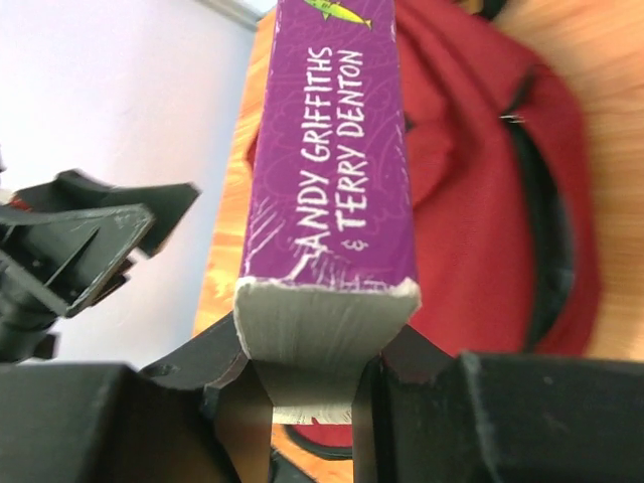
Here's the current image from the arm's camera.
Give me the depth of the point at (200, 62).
~842 mm.
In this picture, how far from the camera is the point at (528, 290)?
~251 mm.
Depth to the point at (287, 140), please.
~78 mm.
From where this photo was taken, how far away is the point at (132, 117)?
~768 mm.
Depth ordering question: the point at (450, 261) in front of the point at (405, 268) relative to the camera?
No.
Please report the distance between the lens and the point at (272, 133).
~79 mm.
